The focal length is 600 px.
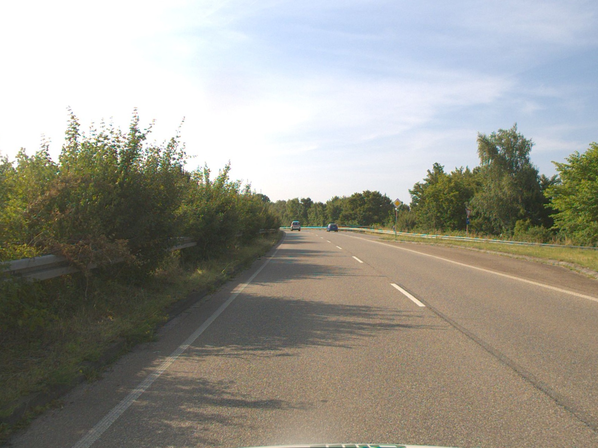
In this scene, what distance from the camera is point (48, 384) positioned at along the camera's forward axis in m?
5.12

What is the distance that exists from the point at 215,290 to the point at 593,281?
32.3 feet

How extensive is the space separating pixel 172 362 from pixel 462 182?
205ft

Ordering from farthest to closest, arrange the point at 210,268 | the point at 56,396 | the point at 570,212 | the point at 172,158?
1. the point at 570,212
2. the point at 210,268
3. the point at 172,158
4. the point at 56,396

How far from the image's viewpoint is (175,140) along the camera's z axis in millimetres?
11750

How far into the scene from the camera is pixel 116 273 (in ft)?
34.0

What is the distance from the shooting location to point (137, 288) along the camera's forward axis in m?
11.0

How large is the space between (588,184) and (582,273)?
9.85 m

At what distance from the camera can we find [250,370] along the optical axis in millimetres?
6240

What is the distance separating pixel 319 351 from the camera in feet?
23.3

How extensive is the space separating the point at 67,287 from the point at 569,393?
21.6 feet

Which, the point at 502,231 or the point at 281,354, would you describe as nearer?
the point at 281,354

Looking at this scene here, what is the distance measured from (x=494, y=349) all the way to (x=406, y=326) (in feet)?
5.73

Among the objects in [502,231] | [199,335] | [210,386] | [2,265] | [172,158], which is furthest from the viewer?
[502,231]

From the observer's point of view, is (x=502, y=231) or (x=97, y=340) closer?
(x=97, y=340)

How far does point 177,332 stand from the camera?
8296mm

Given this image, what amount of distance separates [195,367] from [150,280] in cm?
594

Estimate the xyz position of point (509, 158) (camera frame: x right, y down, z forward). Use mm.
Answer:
(20279, -6034, 57285)

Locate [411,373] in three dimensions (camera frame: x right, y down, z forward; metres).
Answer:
(1.14, 1.45, 6.10)

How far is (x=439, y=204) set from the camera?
6463cm

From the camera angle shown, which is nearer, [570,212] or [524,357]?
[524,357]

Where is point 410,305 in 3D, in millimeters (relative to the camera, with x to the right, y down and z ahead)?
(2038, 1423, 10904)

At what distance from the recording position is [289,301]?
11.4m
